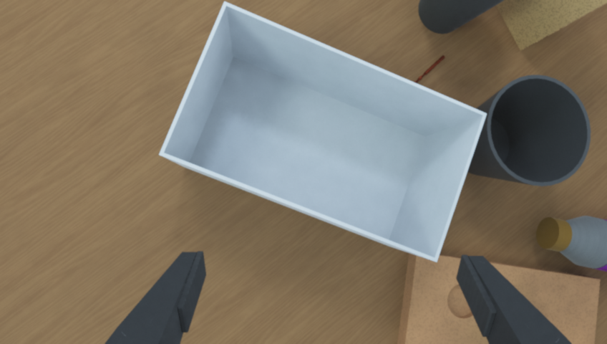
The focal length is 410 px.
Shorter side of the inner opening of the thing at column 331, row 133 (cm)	10.9 cm
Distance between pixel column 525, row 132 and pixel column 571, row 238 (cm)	10.4 cm
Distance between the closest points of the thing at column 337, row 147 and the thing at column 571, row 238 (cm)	12.9 cm
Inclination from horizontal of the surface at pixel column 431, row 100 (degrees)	90 degrees
